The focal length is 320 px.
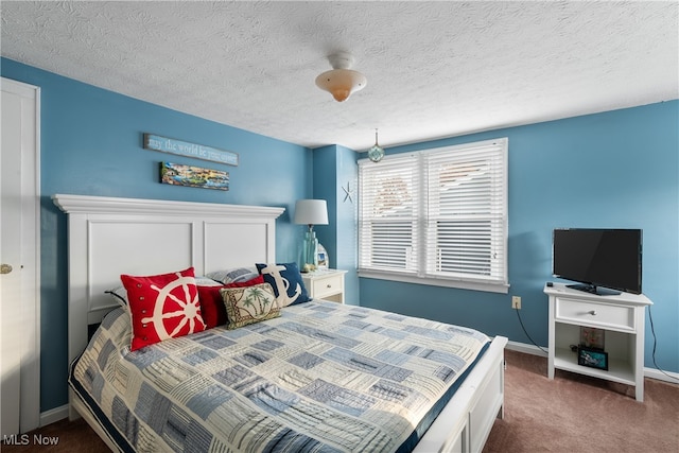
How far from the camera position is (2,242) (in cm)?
190

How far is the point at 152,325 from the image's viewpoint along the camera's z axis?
185cm

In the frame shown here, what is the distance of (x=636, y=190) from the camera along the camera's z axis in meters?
2.66

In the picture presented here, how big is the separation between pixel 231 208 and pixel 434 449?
8.12 ft

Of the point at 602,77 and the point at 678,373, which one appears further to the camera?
the point at 678,373

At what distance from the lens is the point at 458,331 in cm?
206

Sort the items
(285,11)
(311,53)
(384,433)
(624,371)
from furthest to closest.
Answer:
(624,371) → (311,53) → (285,11) → (384,433)

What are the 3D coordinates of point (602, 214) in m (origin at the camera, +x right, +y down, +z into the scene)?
(2.28, -0.10, 2.79)

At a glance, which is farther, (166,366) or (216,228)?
(216,228)

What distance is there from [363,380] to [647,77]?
267cm

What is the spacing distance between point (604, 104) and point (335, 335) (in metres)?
2.82

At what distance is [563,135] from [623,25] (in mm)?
1524

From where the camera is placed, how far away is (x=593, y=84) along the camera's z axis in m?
2.24

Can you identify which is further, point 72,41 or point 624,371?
point 624,371

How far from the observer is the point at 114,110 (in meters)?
2.38

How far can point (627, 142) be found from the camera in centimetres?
269

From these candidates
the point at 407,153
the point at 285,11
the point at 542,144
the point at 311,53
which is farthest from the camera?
the point at 407,153

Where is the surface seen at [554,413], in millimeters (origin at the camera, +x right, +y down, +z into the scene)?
(1462, 1271, 2186)

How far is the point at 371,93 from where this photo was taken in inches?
94.9

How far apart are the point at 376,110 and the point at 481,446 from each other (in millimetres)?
2433

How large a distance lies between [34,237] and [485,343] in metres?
2.87

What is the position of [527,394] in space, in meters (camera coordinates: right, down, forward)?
(1.42, 1.27, 2.43)

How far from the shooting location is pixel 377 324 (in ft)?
7.24
